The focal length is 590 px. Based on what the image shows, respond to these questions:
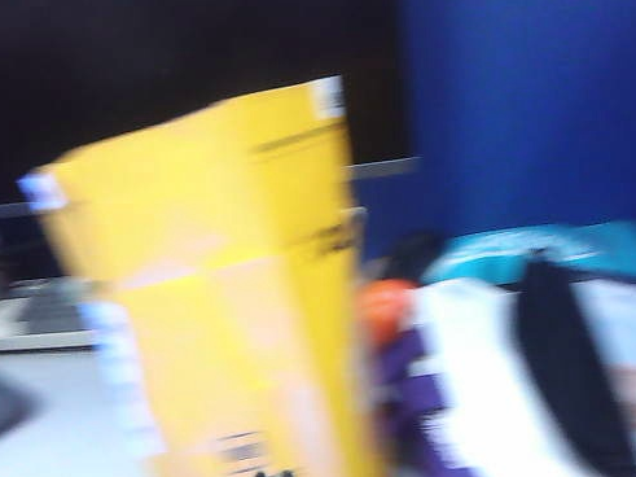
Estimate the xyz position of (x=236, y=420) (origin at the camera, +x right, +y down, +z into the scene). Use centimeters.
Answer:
(-3.8, 8.4, 27.1)

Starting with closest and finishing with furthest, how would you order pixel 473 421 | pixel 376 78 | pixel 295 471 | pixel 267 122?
1. pixel 267 122
2. pixel 295 471
3. pixel 473 421
4. pixel 376 78

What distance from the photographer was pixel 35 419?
0.588 m

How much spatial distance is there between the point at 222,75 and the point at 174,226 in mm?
393

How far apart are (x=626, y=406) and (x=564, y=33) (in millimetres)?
428

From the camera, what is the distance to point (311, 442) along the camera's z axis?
0.270 m

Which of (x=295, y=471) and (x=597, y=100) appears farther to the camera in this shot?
(x=597, y=100)

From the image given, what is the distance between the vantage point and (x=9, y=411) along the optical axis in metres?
0.570

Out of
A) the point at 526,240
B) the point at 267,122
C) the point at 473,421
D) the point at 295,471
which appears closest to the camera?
the point at 267,122

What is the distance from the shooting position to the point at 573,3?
0.621 m

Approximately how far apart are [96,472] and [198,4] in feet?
1.444

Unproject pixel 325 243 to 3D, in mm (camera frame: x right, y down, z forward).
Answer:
(4, 2, 273)

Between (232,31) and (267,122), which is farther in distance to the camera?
(232,31)

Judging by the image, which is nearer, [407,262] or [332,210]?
[332,210]

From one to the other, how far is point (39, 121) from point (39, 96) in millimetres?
27

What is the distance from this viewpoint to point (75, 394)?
62.4 cm

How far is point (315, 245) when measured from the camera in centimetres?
26.8

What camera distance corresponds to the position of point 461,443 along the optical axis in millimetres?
360

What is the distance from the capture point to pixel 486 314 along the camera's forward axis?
0.490 m

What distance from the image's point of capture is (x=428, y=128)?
70.0cm

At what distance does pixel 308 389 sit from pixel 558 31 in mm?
537

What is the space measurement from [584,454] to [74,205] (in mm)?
317

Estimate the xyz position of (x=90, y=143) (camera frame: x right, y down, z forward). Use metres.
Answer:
(-0.254, -0.106, 0.666)
